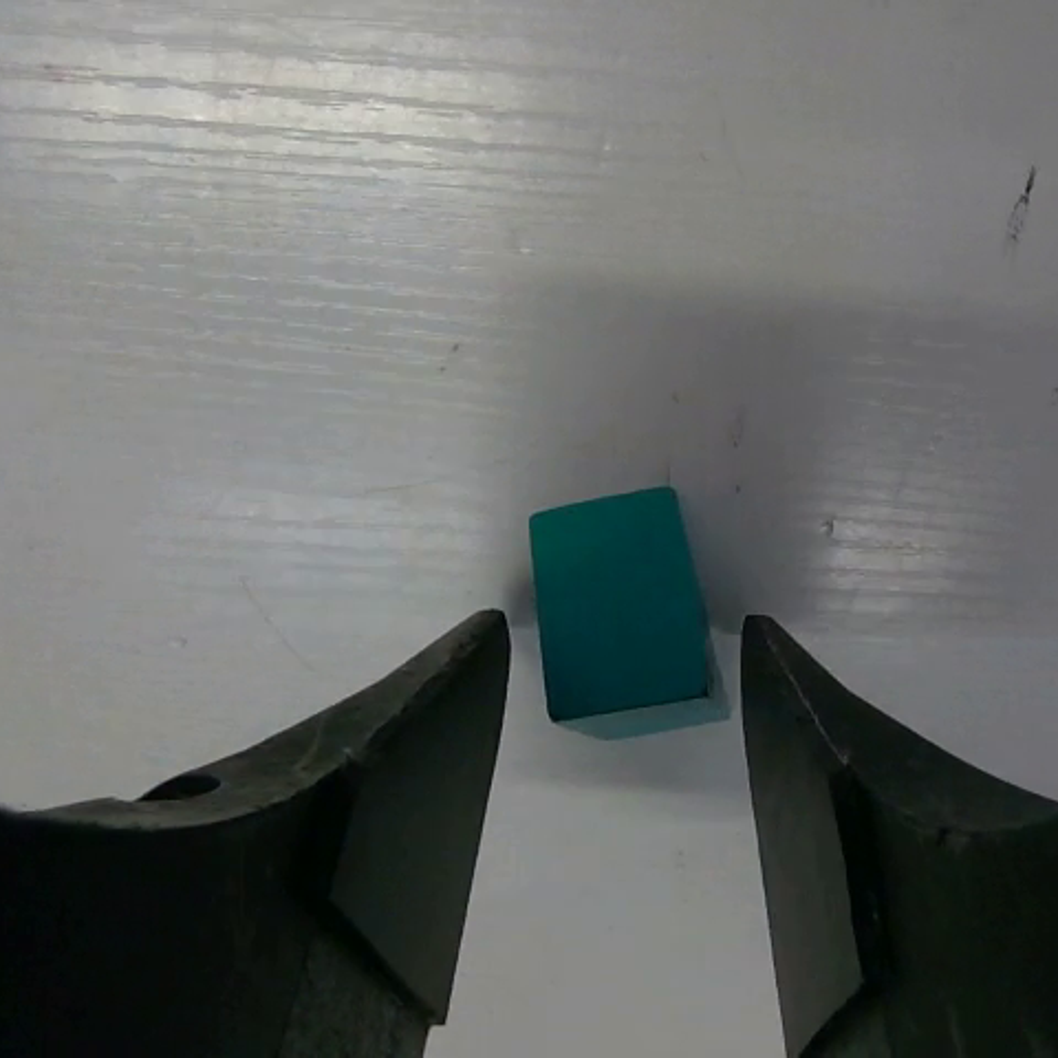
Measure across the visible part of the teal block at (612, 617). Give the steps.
Actual size ≈ 2.6 cm
Edges: (541, 632), (701, 600)
Size in the image = √((701 - 541)² + (632 - 600)²) = 163 px
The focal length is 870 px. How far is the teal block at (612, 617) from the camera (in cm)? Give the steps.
Distance = focal length × actual size / size in the image = 870 × 2.6 / 163 = 13.9 cm
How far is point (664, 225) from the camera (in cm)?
12.6
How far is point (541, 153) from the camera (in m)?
0.12
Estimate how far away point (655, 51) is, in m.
0.12
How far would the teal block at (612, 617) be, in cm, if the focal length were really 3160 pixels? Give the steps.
Distance = focal length × actual size / size in the image = 3160 × 2.6 / 163 = 50.4 cm
